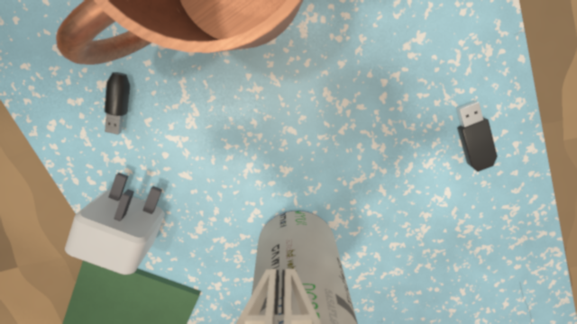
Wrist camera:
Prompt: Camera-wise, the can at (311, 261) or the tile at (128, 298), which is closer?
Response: The can.

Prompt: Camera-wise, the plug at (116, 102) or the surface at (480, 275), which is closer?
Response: The plug at (116, 102).

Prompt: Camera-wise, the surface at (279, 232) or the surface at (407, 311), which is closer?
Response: The surface at (279, 232).

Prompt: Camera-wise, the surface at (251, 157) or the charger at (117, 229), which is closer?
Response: The charger at (117, 229).

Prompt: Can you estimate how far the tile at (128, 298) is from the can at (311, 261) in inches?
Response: About 6.0 inches.

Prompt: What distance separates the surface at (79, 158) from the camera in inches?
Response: About 9.0 inches.

